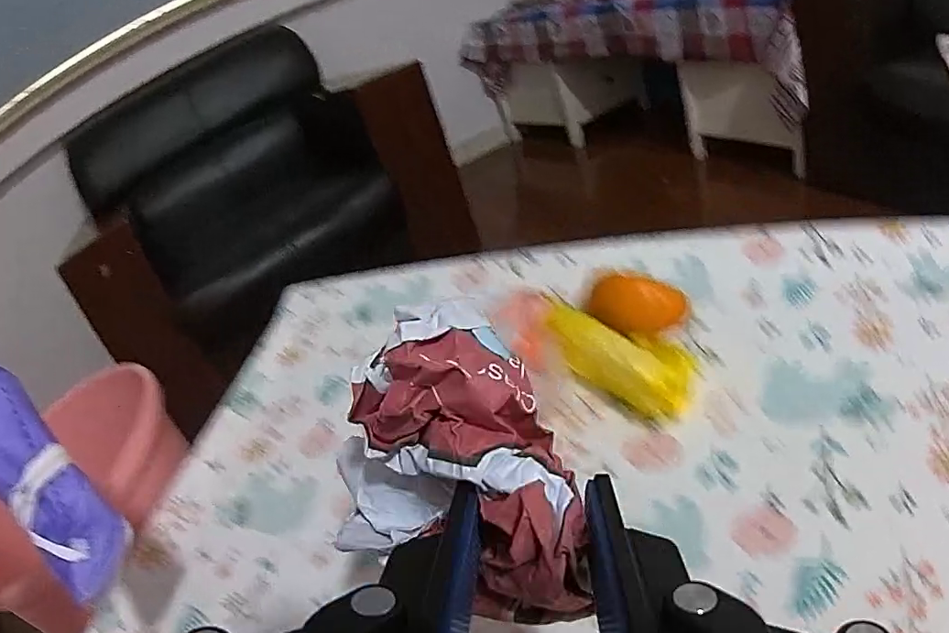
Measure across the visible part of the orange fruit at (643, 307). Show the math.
Physical size ≈ 5.0 cm
Edges: (591, 287), (681, 323)
Size in pixels = √((681 - 591)² + (323 - 287)²) = 97 px
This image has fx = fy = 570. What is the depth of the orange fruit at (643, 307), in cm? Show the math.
Depth = focal length × physical size / size in pixels = 570 × 5.0 / 97 = 29.4 cm
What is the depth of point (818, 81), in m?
1.090
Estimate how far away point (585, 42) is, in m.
1.574
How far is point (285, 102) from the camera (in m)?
1.396
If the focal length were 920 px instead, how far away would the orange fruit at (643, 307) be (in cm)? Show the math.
Depth = focal length × physical size / size in pixels = 920 × 5.0 / 97 = 47.4 cm
